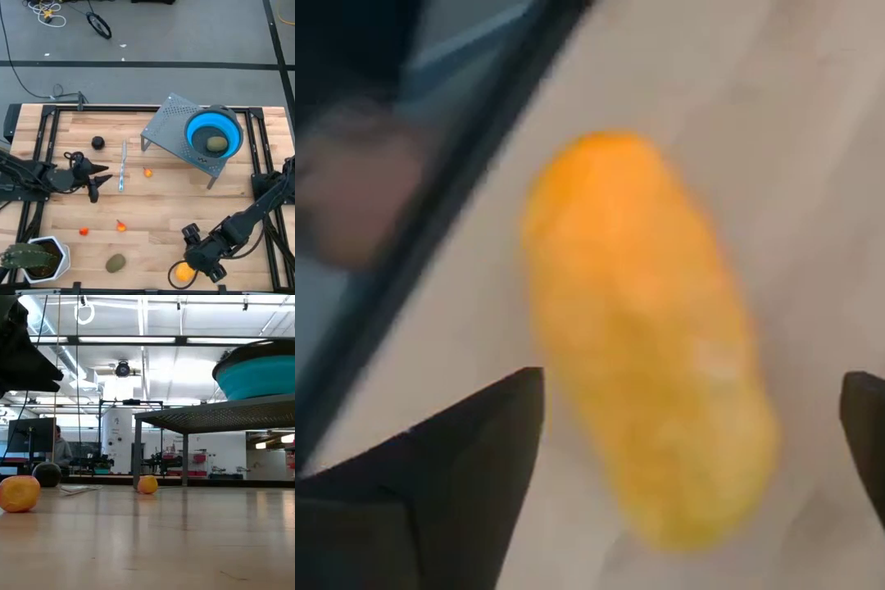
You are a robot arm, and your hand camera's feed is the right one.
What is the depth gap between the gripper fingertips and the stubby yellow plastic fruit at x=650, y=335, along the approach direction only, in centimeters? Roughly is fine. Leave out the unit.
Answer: 3
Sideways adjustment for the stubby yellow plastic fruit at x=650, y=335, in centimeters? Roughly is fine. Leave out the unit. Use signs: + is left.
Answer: +1
